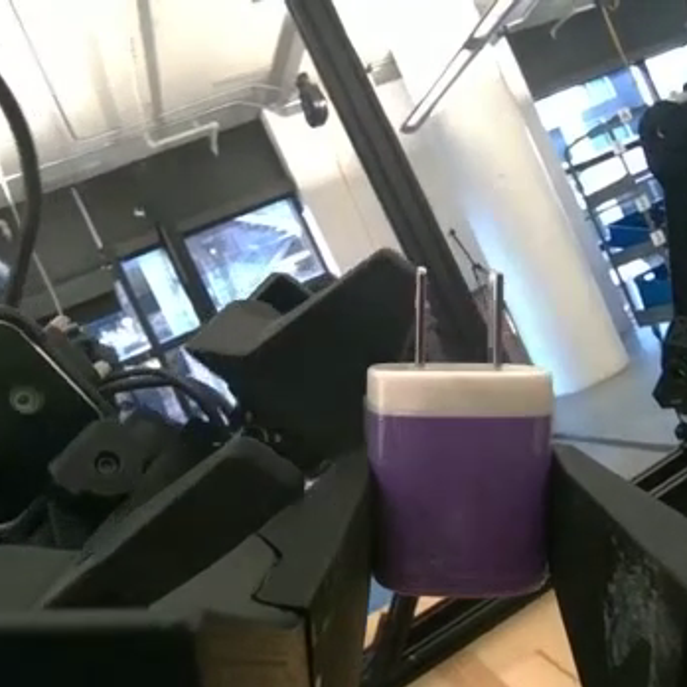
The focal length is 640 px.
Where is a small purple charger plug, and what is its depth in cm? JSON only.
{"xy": [457, 490], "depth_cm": 9.7}
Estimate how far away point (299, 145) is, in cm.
457.6
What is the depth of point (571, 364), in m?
4.367
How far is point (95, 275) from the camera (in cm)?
435.8
